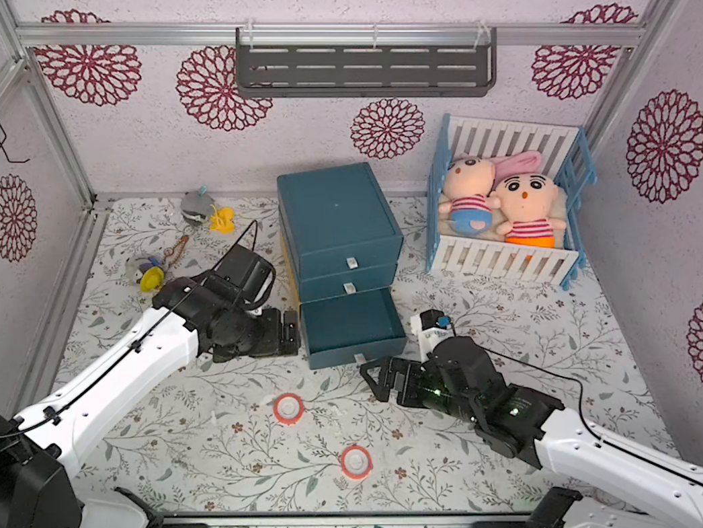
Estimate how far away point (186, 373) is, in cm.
94.2
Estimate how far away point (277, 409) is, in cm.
89.6
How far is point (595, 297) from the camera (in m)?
1.056
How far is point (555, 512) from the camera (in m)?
0.664
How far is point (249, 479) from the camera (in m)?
0.828
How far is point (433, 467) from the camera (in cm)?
83.6
